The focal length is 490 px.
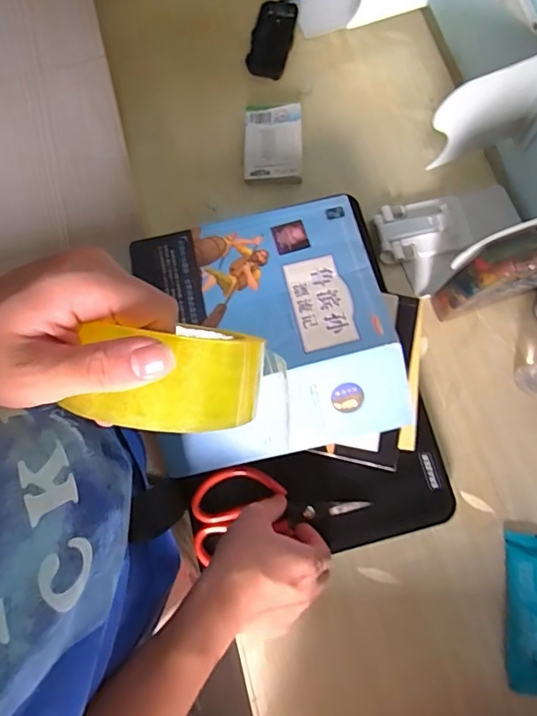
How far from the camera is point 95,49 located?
1469 mm

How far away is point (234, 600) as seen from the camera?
0.39m

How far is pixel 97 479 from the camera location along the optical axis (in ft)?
1.02

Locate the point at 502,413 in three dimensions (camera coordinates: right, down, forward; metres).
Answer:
(0.247, 0.055, 0.523)

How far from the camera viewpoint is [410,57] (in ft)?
1.94

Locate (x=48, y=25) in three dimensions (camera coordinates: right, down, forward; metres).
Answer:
(-0.721, -1.091, 1.495)

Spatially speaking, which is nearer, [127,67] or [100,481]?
[100,481]

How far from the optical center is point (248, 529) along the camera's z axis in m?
0.43

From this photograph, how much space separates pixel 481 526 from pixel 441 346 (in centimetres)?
18.2

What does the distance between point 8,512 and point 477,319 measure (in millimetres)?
473

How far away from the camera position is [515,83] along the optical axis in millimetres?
417

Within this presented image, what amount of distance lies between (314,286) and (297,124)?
0.796ft

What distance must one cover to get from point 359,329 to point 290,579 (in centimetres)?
20.8

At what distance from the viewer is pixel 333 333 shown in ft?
1.43

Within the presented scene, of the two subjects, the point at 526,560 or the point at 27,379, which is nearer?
the point at 27,379

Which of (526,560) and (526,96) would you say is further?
(526,560)

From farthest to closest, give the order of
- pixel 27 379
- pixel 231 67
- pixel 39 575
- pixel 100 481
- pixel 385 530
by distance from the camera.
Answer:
pixel 231 67 > pixel 385 530 > pixel 100 481 > pixel 39 575 > pixel 27 379

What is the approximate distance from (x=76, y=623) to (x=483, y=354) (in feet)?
1.45

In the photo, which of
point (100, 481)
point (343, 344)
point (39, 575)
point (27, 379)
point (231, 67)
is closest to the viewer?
point (27, 379)

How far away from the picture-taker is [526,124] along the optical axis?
0.49 meters

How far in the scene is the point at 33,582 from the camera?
0.836ft

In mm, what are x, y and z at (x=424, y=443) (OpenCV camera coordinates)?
(155, 81, 498)

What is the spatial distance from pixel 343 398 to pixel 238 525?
137mm
